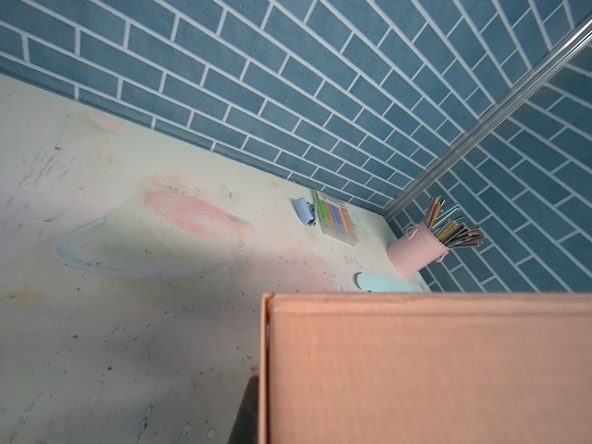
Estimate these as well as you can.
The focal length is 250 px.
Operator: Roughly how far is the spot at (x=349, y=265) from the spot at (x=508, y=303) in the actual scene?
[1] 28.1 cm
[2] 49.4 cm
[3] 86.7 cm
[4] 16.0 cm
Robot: 2
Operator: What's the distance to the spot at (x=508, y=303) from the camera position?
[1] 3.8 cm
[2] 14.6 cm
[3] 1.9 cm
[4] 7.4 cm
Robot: 4
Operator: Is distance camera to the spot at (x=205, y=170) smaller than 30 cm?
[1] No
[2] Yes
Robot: 1
